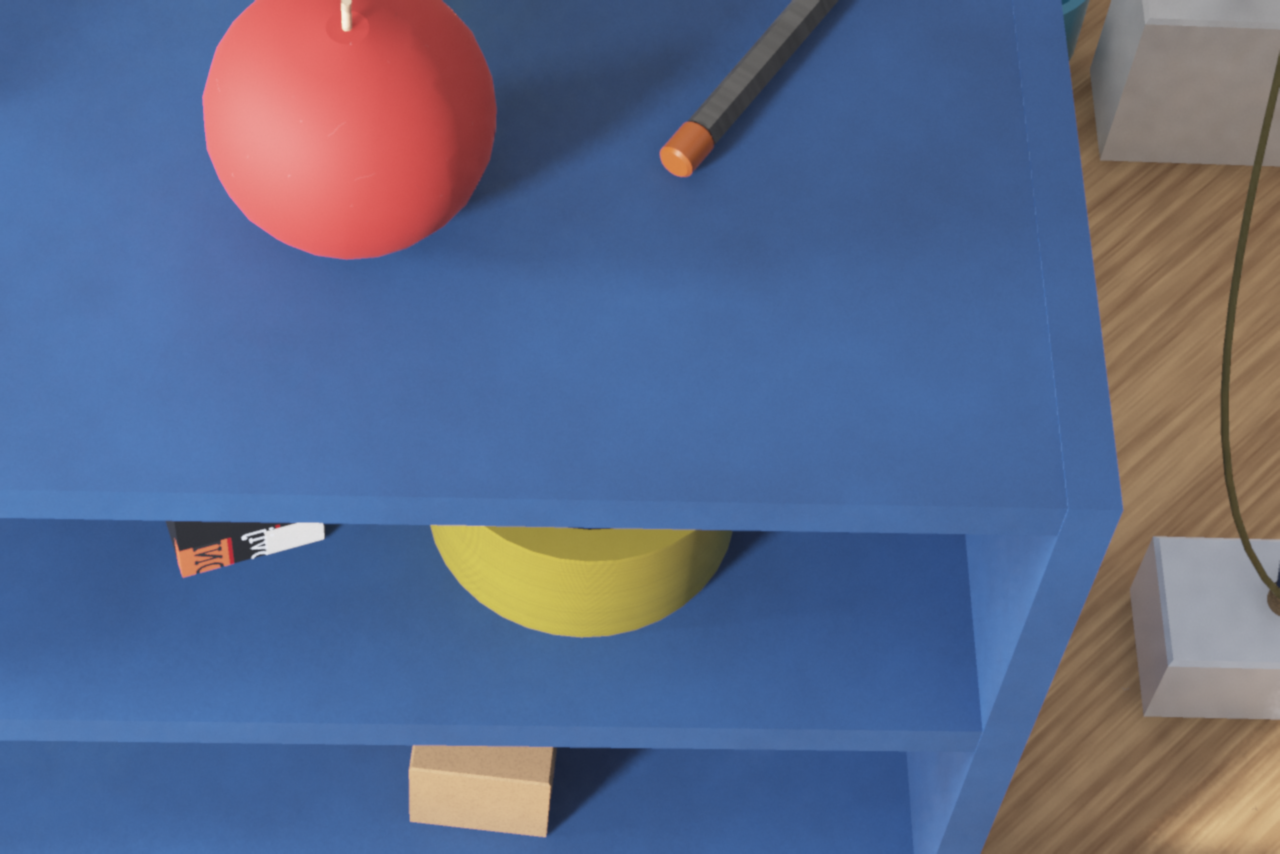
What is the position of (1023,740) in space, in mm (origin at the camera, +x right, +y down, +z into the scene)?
(117, 96, 867)

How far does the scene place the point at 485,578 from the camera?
86.0cm

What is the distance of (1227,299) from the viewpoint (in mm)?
1307

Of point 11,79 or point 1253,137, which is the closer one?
point 11,79

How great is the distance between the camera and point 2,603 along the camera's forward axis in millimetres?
865

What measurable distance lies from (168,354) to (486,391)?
0.085 metres

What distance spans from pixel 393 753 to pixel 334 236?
12.01 inches

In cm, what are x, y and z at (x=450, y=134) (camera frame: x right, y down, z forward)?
(-4.9, -7.5, 73.1)

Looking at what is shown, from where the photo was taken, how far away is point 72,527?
88.0 centimetres

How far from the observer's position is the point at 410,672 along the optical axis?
0.861 meters

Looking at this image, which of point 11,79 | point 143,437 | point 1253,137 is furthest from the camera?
point 1253,137

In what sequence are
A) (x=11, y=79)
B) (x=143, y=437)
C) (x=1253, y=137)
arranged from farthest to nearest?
(x=1253, y=137)
(x=11, y=79)
(x=143, y=437)

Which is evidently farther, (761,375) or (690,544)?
(690,544)

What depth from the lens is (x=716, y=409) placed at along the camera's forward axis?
2.482 feet

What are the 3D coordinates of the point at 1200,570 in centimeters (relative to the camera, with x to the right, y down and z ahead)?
(23.1, 5.9, 117.2)

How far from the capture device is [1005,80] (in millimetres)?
822

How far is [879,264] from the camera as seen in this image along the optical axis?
0.785m

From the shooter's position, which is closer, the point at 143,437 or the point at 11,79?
the point at 143,437

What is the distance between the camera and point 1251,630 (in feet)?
3.801

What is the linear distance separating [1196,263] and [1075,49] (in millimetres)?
133

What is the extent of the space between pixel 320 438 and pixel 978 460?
174 mm

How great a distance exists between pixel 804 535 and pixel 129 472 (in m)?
0.245

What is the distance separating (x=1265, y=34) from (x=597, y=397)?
607mm
